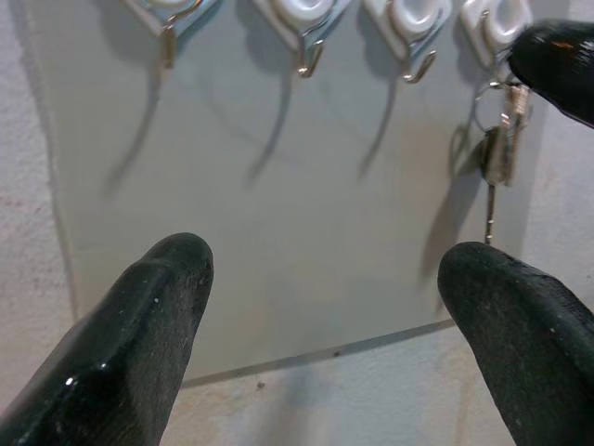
Measured from the camera, the spot at [569, 255] is 32.4 cm away.
The straight-line distance between the spot at [137, 131] and the spot at [281, 305] is 12.4 cm.
Between the spot at [319, 323] and the spot at [240, 102], the more distant from the lens is the spot at [319, 323].
Comparing the spot at [137, 131] and the spot at [281, 305], the more distant object is the spot at [281, 305].
From the viewpoint of this photo, the spot at [386, 302] is 25.8 cm away.
